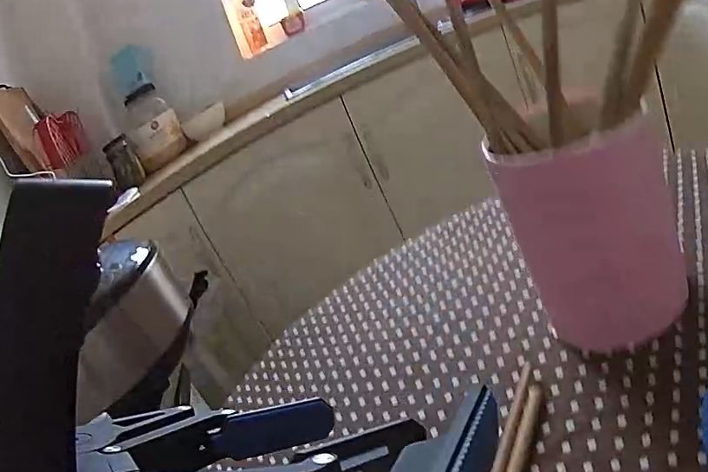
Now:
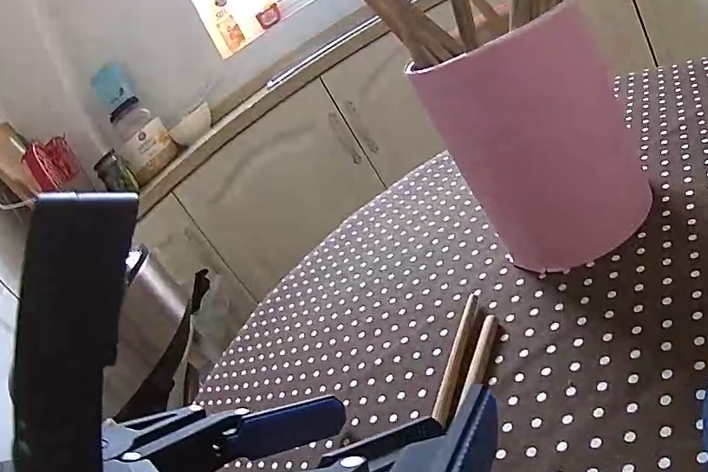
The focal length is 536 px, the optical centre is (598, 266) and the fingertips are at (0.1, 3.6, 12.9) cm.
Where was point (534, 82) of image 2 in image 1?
[608, 191]
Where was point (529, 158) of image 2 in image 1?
[591, 254]
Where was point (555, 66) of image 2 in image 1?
[629, 179]
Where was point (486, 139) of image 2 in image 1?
[553, 229]
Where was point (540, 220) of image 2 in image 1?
[590, 305]
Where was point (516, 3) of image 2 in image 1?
[600, 117]
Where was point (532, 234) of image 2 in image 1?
[581, 317]
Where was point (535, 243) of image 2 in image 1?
[583, 326]
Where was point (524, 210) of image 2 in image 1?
[577, 295]
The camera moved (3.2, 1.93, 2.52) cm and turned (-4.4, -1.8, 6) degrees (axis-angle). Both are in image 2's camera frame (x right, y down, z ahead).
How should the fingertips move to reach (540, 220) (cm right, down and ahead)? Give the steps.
In image 1: (590, 305)
Lens distortion: small
Corrected for the turn = (590, 305) rotated by (4.4, 1.8, -6) degrees = (609, 264)
Shift in x = 609 - 540 = 69 px
Pixels from centre = 609 - 598 = 11 px
Depth = (focal length · move right - pixels from centre · move ahead) / shift = (536 · 3.2 - 11 · 2.52) / 69 = (1715.2 - 27.72) / 69 = 1687.48 / 69 = 24.5 cm
Right of the camera = (x - centre x) · depth / focal length = (540 - 598) · 24.5 / 536 = -2.7 cm
Down from the camera = (y - centre y) · depth / focal length = (220 - 266) · 24.5 / 536 = -2.1 cm
Offset = (right, down, depth) - fingertips = (-2.7, -2.1, 24.5) - (0.1, 3.6, 12.9) = (-2.8, -5.7, 11.6) cm
Would closing now pinch that exact spot? no
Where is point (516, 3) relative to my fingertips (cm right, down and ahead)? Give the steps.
In image 1: (600, 117)
Lens distortion: too large to triangulate
Depth ≈ 18.3 cm
Right of the camera ≈ -3.1 cm
Down from the camera ≈ -9.9 cm
Offset = (right, down, depth) - fingertips = (-3.1, -9.9, 18.3) - (0.1, 3.6, 12.9) = (-3.2, -13.5, 5.4) cm
Would closing now pinch that exact spot? no
